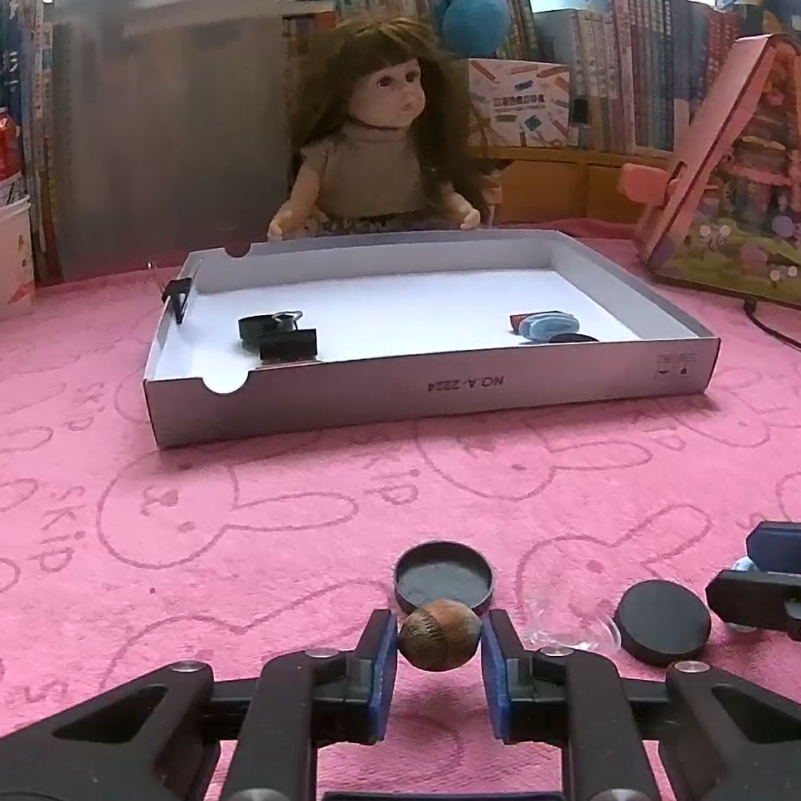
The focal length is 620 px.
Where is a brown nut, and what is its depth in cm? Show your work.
Pixel: (439, 635)
Edges: (439, 599), (439, 672)
Size in the image = 672 − 599 = 73 px
True size ≈ 1.9 cm
Distance = focal length × true size / size in the image = 620 × 1.9 / 73 = 16.1 cm
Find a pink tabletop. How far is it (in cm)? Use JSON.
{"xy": [32, 534], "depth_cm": 21.8}
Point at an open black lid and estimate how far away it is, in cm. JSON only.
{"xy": [443, 577], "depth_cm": 21.0}
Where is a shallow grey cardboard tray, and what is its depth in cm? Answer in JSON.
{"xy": [430, 389], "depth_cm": 28.9}
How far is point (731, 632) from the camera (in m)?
0.20
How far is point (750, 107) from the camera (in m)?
0.40
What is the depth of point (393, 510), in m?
0.24
